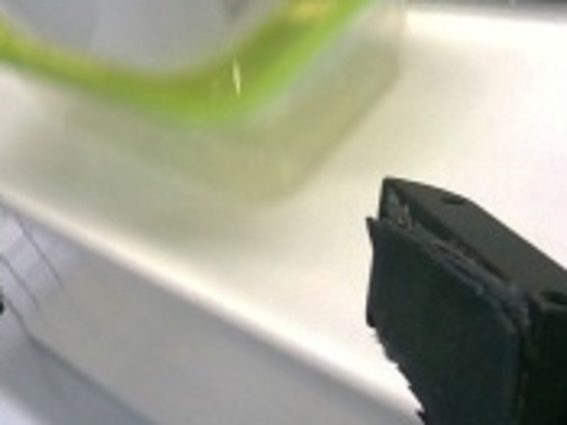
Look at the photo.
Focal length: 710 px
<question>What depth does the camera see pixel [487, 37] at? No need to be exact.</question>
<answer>Approx. 268 mm</answer>
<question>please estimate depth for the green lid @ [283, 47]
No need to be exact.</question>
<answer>Approx. 210 mm</answer>
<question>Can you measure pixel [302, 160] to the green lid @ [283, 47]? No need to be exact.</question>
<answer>Approx. 42 mm</answer>
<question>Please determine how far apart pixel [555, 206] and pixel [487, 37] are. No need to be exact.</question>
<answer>Approx. 74 mm</answer>
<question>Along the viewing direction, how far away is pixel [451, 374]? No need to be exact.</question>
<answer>Approx. 90 mm</answer>
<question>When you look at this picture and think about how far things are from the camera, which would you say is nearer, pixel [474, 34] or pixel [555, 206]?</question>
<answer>Pixel [555, 206]</answer>
